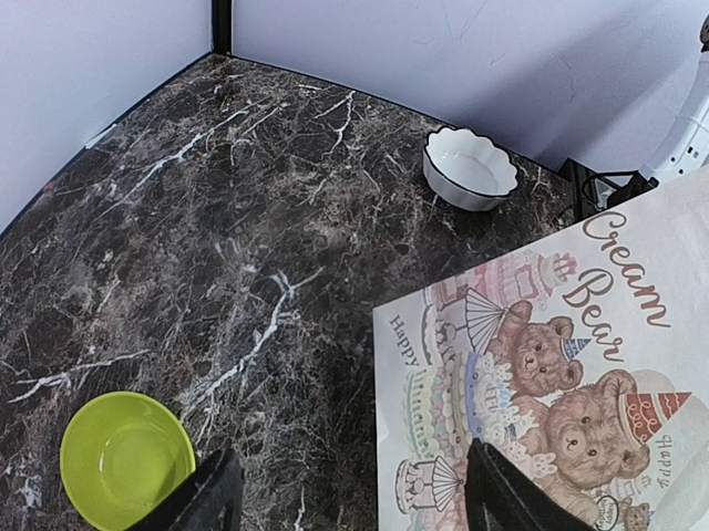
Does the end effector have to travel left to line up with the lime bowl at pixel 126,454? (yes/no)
yes
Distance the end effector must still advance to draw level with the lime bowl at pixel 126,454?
0.104 metres
